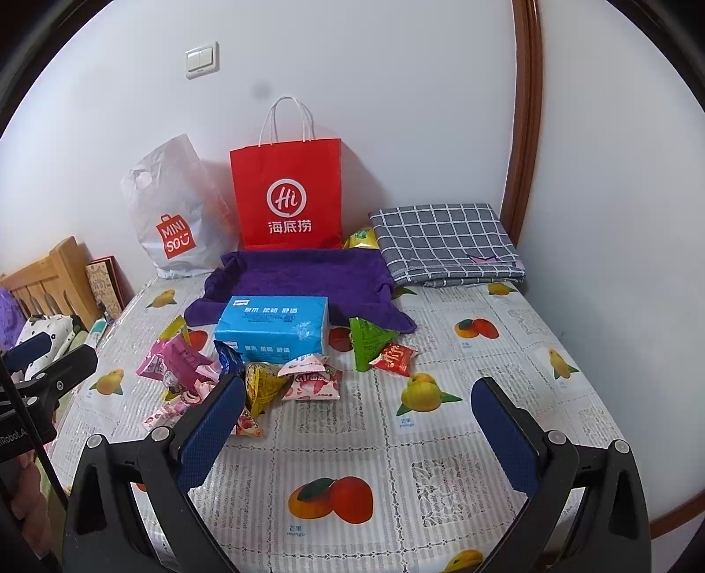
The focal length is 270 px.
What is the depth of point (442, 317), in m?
0.451
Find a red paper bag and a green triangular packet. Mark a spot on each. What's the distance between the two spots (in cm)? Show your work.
Red paper bag: pixel (289, 194), depth ~ 51.2 cm
Green triangular packet: pixel (368, 342), depth ~ 35.3 cm
Gap across the image ~ 31.1 cm
Depth gap = 51.2 - 35.3 = 15.9 cm
Total distance = sqrt(gap across the image**2 + depth gap**2) = sqrt(31.1**2 + 15.9**2) = 34.9 cm
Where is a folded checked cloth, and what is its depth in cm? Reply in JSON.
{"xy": [445, 243], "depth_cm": 59.6}
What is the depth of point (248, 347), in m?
0.345
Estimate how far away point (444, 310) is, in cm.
46.5
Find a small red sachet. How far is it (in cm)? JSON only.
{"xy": [395, 357], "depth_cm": 34.7}
